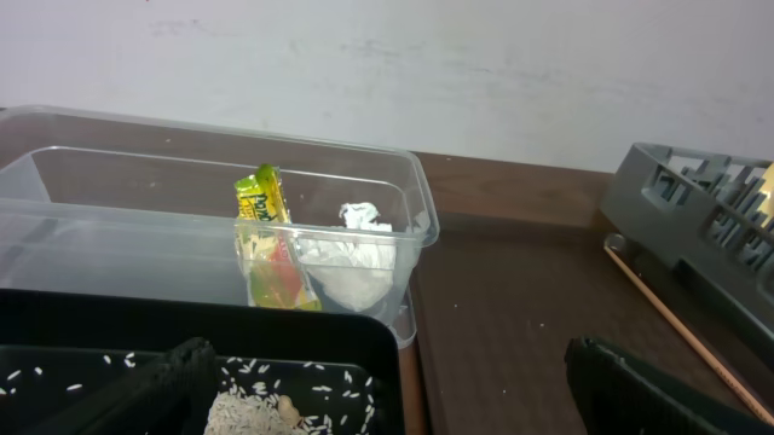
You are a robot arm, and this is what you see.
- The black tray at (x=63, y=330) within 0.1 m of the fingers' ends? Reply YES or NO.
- NO
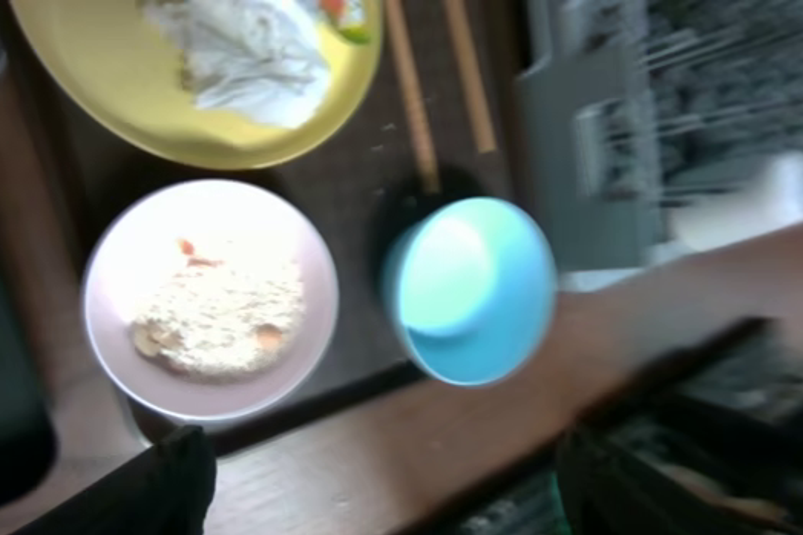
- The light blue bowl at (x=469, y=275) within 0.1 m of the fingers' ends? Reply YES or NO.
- NO
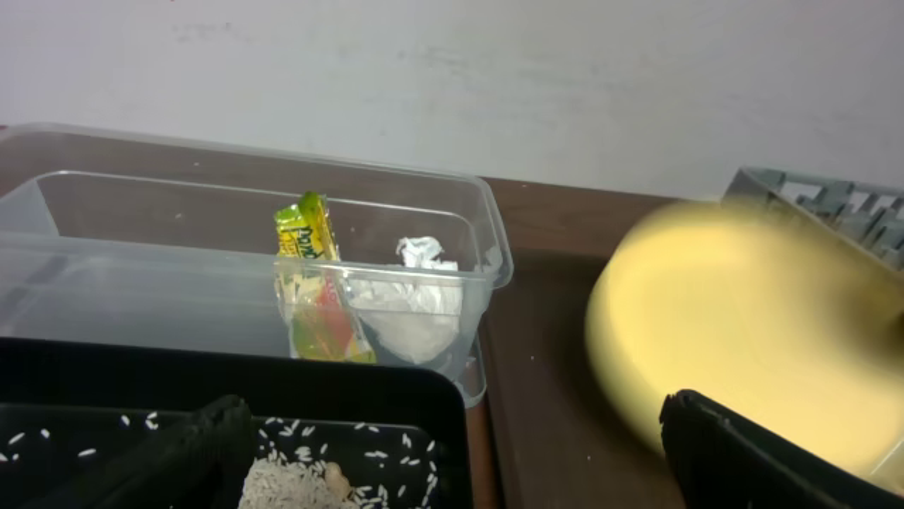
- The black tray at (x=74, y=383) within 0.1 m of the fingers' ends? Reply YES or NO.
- NO
